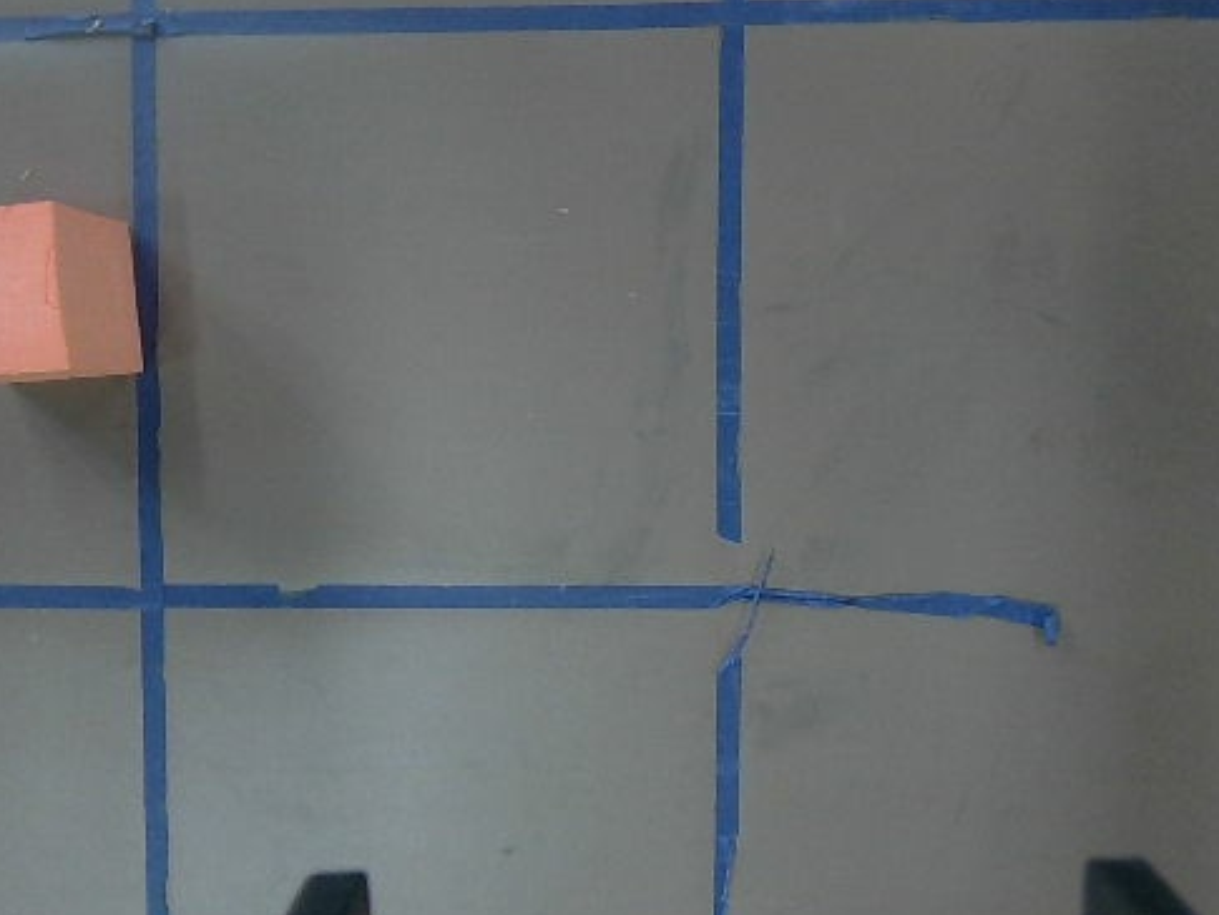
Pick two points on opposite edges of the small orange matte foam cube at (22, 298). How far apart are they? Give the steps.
True size ≈ 6.4 cm
Edges: (14, 206), (30, 379)
Apparent size = √((30 - 14)² + (379 - 206)²) = 174 px
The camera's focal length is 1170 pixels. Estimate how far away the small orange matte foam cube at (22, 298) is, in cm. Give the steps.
Depth = focal length × true size / apparent size = 1170 × 6.4 / 174 = 43.0 cm
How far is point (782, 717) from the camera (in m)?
0.487
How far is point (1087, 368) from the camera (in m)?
0.474
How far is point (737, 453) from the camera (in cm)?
48.2
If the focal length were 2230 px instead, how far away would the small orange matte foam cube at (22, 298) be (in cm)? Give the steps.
Depth = focal length × true size / apparent size = 2230 × 6.4 / 174 = 82.0 cm
